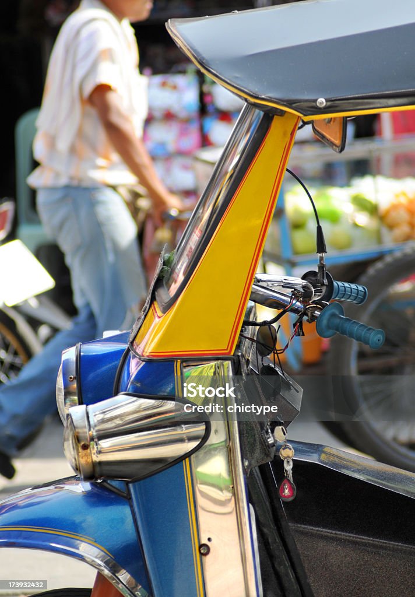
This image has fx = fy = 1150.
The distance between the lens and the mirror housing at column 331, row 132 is 2.24 m.
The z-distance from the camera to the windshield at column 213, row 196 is 2.21 m.
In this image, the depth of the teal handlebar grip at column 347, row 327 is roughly 2.20 m.
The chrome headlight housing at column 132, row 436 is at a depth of 2.15 m.
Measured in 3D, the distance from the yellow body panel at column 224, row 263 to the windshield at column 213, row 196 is 0.15 m.
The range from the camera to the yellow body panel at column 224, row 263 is 2.14 m.
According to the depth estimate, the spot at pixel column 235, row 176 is 2.14 m from the camera.
